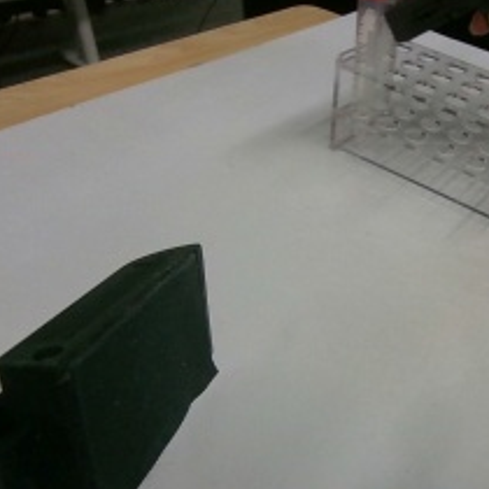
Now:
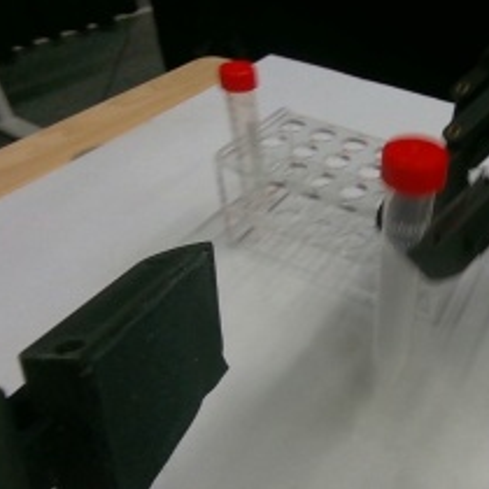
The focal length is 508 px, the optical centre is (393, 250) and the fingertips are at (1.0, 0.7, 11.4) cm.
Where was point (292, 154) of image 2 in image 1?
[403, 67]
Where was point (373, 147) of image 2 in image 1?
[473, 73]
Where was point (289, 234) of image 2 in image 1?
[390, 137]
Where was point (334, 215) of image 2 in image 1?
[437, 119]
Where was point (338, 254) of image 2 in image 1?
[434, 159]
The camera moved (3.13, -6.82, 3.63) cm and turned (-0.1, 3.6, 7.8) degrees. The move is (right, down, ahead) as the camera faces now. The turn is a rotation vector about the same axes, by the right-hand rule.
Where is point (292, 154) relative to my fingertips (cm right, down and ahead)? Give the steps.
Match in image 1: (403, 67)
Lens distortion: small
With the camera's turn undone = (403, 67) rotated by (0.1, -3.6, -7.8) degrees = (346, 68)
Disparity in y = 68 - 154 = -86 px
Pixels from centre = 68 - 250 = -182 px
Depth = (focal length * move down - pixels from centre * move ahead) / disparity = (508 * (-6.82) - (-182) * 3.63) / (-86) = (-3464.56 - (-660.66)) / (-86) = -2803.9 / (-86) = 32.6 cm
Right of the camera = (x - centre x) * depth / focal length = (292 - 393) * 32.6 / 508 = -6.5 cm
Down from the camera = (y - centre y) * depth / focal length = (154 - 250) * 32.6 / 508 = -6.2 cm
From the fingertips = (right, down, depth) - fingertips = (-6.5, -6.2, 32.6) - (1.0, 0.7, 11.4) = (-7.5, -6.9, 21.2) cm
Is that point where the fingertips would close? no
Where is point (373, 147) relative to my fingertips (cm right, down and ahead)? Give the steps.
Match in image 1: (473, 73)
Lens distortion: small
With the camera's turn undone = (473, 73) rotated by (0.1, -3.6, -7.8) degrees = (416, 66)
Disparity in y = 66 - 147 = -81 px
Pixels from centre = 66 - 250 = -184 px
Depth = (focal length * move down - pixels from centre * move ahead) / disparity = (508 * (-6.82) - (-184) * 3.63) / (-81) = (-3464.56 - (-667.92)) / (-81) = -2796.64 / (-81) = 34.5 cm
Right of the camera = (x - centre x) * depth / focal length = (373 - 393) * 34.5 / 508 = -1.4 cm
Down from the camera = (y - centre y) * depth / focal length = (147 - 250) * 34.5 / 508 = -7.0 cm
From the fingertips = (right, down, depth) - fingertips = (-1.4, -7.0, 34.5) - (1.0, 0.7, 11.4) = (-2.4, -7.7, 23.1) cm
Is that point where the fingertips would close? no
